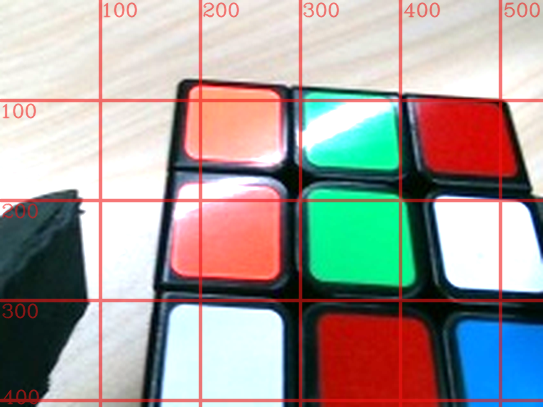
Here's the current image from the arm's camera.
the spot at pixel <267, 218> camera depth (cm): 7
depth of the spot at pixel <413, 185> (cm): 8
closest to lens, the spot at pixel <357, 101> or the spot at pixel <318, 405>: spot at pixel <318, 405>
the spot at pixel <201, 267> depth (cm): 7
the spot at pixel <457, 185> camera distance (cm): 8
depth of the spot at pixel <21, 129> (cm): 15
